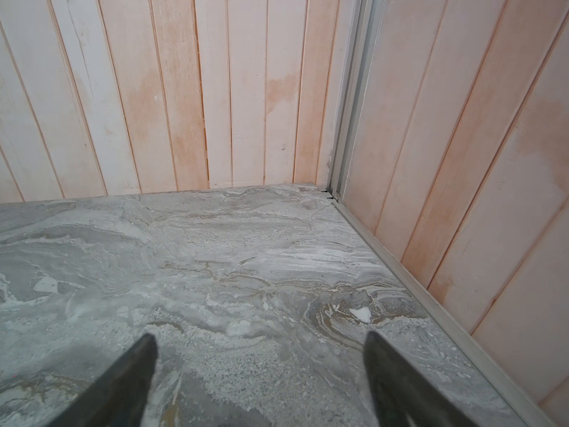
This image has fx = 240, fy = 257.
Depth reading at the spot at <337, 212>?
1) 12 in
2) 17 in
3) 6 in
4) 9 in
2) 17 in
Can you tell how far the spot at <88, 376> is from the camera?
1) 7 in
2) 16 in
3) 34 in
4) 3 in
1) 7 in
Give the depth of the spot at <70, 217> relative to the camera.
1) 14 in
2) 31 in
1) 14 in
Not the pixel distance, the real one: how far is the spot at <70, 217> from the spot at <311, 111>?
1) 19 in
2) 27 in
3) 13 in
4) 39 in
1) 19 in
